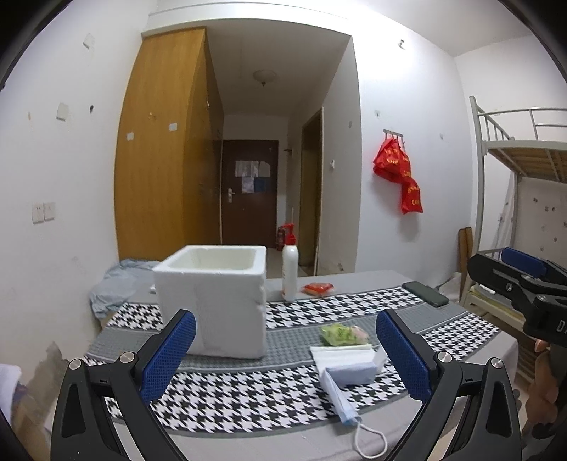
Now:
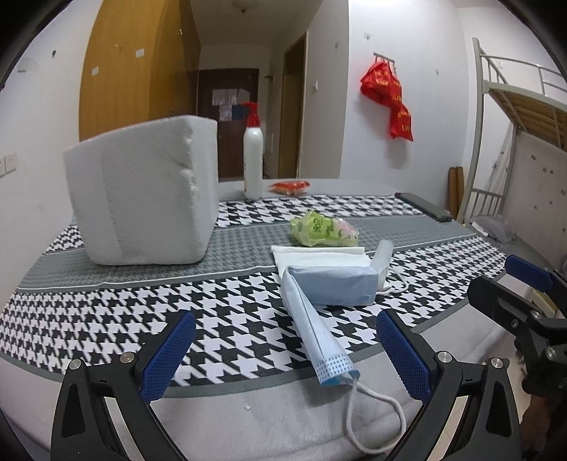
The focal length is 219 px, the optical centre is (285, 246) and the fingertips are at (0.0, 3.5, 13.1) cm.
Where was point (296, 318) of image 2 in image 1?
[328, 393]
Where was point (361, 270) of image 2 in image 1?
[366, 365]
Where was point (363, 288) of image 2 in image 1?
[367, 374]
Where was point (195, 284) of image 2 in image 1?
[263, 373]
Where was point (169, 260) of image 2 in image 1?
[241, 355]
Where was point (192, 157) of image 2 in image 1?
[263, 298]
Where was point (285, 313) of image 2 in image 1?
[321, 390]
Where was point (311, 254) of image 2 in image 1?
[336, 352]
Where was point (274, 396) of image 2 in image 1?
[318, 432]
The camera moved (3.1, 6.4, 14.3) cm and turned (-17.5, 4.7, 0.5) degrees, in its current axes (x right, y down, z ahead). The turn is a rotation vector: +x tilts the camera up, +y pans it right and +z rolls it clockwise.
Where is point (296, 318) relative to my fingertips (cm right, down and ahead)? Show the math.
In image 1: (328, 393)
Lens distortion: too large to triangulate
Depth ≈ 13.7 cm
Right of the camera ≈ 0.7 cm
Down from the camera ≈ 4.7 cm
From the fingertips = (right, down, depth) − fingertips = (0.7, 4.7, 13.7) − (0.0, 3.5, 13.1) = (0.7, 1.2, 0.6) cm
Between the fingers? maybe
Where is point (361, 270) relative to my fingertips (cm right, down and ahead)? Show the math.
In image 1: (366, 365)
Lens distortion: too large to triangulate
Depth ≈ 18.1 cm
Right of the camera ≈ 6.6 cm
Down from the camera ≈ 2.1 cm
From the fingertips = (right, down, depth) − fingertips = (6.6, 2.1, 18.1) − (0.0, 3.5, 13.1) = (6.6, -1.4, 5.0) cm
Between the fingers? no
